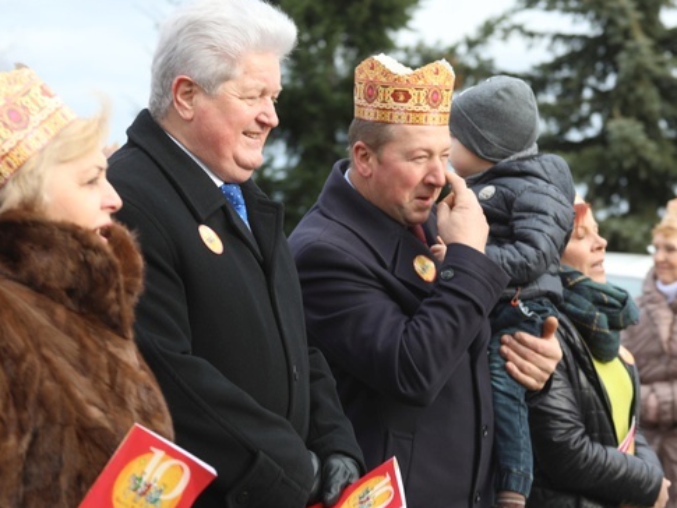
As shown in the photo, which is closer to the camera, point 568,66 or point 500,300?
point 500,300

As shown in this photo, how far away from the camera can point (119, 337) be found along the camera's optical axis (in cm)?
253

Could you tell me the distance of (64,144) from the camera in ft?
8.25

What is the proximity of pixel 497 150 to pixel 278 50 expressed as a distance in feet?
3.88

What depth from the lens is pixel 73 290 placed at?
245 cm

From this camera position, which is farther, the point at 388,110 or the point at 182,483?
the point at 388,110

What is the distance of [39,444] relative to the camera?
2.30 meters

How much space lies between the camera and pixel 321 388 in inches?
129

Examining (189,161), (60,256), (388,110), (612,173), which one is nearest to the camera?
(60,256)

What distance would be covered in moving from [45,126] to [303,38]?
1665 centimetres

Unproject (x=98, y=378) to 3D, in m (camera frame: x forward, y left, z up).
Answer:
(2.43, 0.44, -0.23)

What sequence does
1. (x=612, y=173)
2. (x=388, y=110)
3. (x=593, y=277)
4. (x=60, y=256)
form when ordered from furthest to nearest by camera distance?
(x=612, y=173), (x=593, y=277), (x=388, y=110), (x=60, y=256)

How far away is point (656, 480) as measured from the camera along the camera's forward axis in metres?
4.22

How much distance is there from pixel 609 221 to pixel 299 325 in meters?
16.2

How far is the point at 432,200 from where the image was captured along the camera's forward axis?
3701mm

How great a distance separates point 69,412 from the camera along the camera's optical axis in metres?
2.33

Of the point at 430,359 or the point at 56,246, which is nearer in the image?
the point at 56,246

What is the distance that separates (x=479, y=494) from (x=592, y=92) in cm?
1682

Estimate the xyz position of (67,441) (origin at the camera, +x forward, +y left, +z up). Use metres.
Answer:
(2.32, 0.47, -0.33)

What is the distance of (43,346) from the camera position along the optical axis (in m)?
2.34

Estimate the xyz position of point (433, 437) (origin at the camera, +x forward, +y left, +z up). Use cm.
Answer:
(352, -25, -49)

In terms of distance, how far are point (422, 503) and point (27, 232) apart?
1491mm

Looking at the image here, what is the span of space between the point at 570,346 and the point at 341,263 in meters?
1.00
